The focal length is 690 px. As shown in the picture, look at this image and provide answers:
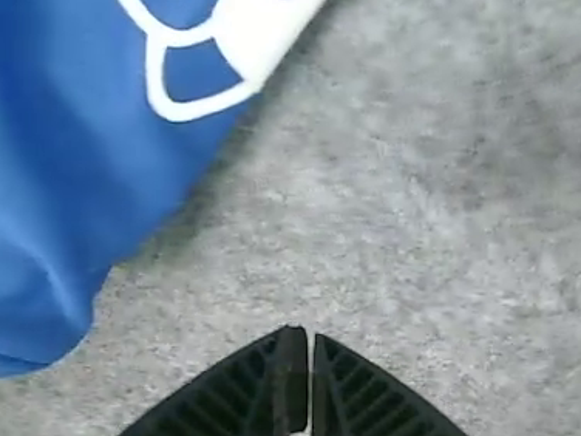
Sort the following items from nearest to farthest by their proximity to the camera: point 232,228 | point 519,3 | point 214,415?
point 214,415 → point 519,3 → point 232,228

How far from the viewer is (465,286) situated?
0.183m

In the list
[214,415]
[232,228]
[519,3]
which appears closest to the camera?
[214,415]

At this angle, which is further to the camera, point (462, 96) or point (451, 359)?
point (451, 359)

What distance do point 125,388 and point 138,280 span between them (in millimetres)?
36

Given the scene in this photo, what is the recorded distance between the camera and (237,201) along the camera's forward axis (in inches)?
7.08

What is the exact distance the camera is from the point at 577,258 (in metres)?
0.177

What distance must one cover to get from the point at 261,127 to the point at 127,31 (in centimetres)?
3.7

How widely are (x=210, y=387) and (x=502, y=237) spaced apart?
3.77 inches

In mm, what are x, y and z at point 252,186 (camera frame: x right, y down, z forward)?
(-9, -8, 178)

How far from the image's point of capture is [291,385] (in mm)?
120

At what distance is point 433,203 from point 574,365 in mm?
65

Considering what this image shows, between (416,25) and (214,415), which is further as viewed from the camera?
(416,25)

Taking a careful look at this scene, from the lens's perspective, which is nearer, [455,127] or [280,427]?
[280,427]

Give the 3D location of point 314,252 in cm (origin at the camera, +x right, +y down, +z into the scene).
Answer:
(0.6, 0.9, 18.4)

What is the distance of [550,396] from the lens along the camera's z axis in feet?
0.641

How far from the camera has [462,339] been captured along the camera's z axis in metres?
0.190

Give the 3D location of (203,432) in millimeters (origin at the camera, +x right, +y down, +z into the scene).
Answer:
(-13, 31, 103)

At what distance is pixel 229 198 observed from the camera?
18.0 cm

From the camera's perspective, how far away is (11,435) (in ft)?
0.711

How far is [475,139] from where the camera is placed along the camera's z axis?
167mm

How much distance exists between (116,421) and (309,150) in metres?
0.103

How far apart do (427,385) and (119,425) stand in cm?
9.2
